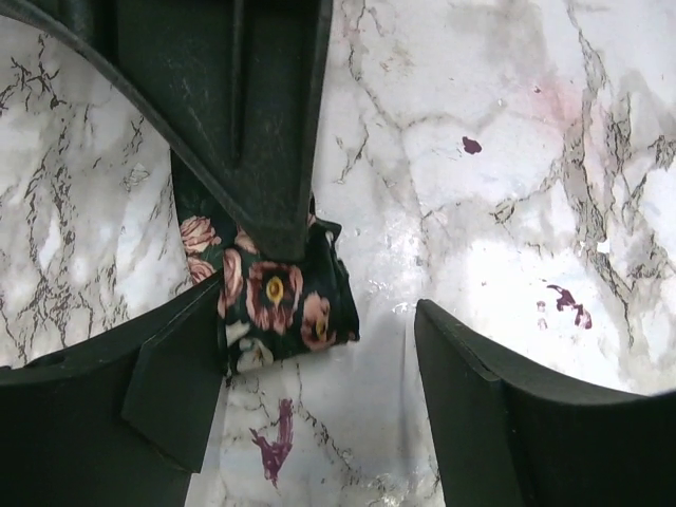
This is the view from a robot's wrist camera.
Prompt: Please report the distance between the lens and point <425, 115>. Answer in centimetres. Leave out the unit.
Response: 18.5

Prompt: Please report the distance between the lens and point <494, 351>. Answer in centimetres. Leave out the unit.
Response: 9.8

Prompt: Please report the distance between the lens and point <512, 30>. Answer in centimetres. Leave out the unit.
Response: 20.5

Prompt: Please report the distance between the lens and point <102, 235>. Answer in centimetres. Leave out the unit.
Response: 15.1

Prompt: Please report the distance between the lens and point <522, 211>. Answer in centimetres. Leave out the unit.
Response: 18.4

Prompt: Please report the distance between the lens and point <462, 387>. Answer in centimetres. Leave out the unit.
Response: 9.6

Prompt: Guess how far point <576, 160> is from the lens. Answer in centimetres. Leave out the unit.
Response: 19.5

